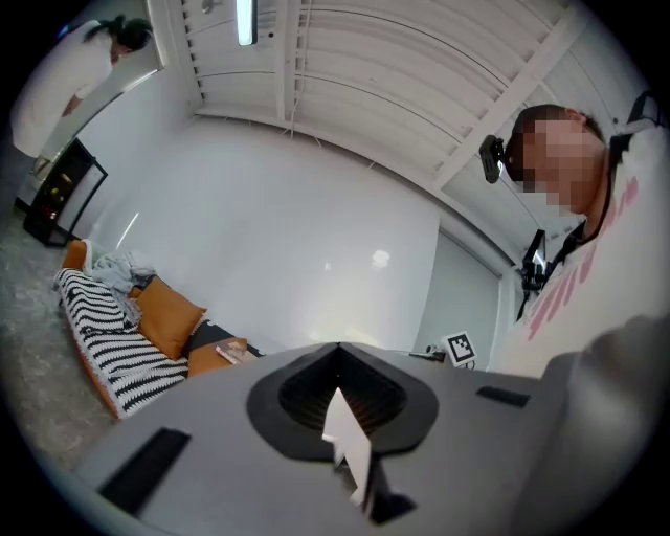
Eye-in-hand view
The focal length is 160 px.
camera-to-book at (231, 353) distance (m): 0.58
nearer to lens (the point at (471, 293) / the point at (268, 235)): point at (268, 235)
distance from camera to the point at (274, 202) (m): 1.23
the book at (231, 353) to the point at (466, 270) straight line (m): 2.27
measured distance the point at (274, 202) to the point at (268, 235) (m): 0.31
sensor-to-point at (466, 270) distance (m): 1.58
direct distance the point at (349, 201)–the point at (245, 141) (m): 1.48
